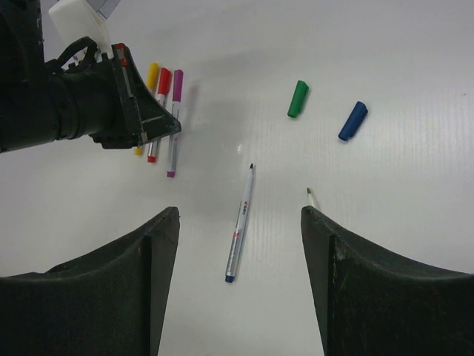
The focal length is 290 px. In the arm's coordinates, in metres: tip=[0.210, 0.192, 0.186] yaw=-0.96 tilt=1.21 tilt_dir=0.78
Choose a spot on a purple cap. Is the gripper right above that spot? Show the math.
Purple cap: pixel (178, 73)
Spot straight below the gripper: (310, 239)
Error right in the image ≈ -0.162 m
Error up in the image ≈ 0.233 m
Image right, in the arm's axes = (cos(yaw), sin(yaw)) = (cos(-0.96), sin(-0.96)) = (0.574, -0.819)
Image up, in the arm's axes = (-sin(yaw), cos(yaw)) = (0.819, 0.574)
Move = error right × image right + error up × image up = -0.162 × (0.574, -0.819) + 0.233 × (0.819, 0.574) = (0.098, 0.266) m
New position = tip + move = (0.210, 0.192) + (0.098, 0.266) = (0.308, 0.458) m
Length of the move = √(0.098² + 0.266²) = 0.283 m
Lined up (within 0.02 m)? 0.283 ≥ 0.02, so no
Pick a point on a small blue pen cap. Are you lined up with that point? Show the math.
Small blue pen cap: pixel (359, 113)
Spot straight below the gripper: (310, 239)
Error right in the image ≈ 0.062 m
Error up in the image ≈ 0.123 m
Image right, in the arm's axes = (cos(yaw), sin(yaw)) = (cos(-0.96), sin(-0.96)) = (0.574, -0.819)
Image up, in the arm's axes = (-sin(yaw), cos(yaw)) = (0.819, 0.574)
Move = error right × image right + error up × image up = 0.062 × (0.574, -0.819) + 0.123 × (0.819, 0.574) = (0.136, 0.020) m
New position = tip + move = (0.210, 0.192) + (0.136, 0.020) = (0.346, 0.212) m
Length of the move = √(0.136² + 0.020²) = 0.137 m
Lined up (within 0.02 m)? 0.137 ≥ 0.02, so no
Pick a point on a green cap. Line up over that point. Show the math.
Green cap: pixel (301, 90)
Spot straight below the gripper: (310, 239)
Error right in the image ≈ 0.005 m, ignoring height (the point only appears left of the landing spot because of the viewpoint)
Error up in the image ≈ 0.162 m
Image right, in the arm's axes = (cos(yaw), sin(yaw)) = (cos(-0.96), sin(-0.96)) = (0.574, -0.819)
Image up, in the arm's axes = (-sin(yaw), cos(yaw)) = (0.819, 0.574)
Move = error right × image right + error up × image up = 0.005 × (0.574, -0.819) + 0.162 × (0.819, 0.574) = (0.136, 0.089) m
New position = tip + move = (0.210, 0.192) + (0.136, 0.089) = (0.346, 0.281) m
Length of the move = √(0.136² + 0.089²) = 0.163 m
Already lined up (within 0.02 m)? 0.163 ≥ 0.02, so no
